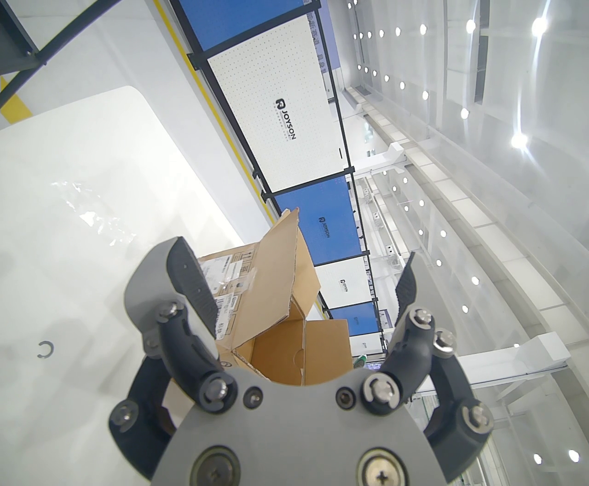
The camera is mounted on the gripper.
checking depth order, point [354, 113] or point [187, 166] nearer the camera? Point [187, 166].
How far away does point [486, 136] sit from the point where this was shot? Around 4.56 meters.
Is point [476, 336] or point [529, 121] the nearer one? Point [529, 121].
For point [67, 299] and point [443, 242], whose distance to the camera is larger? Point [443, 242].
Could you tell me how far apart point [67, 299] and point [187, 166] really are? Around 0.39 meters.
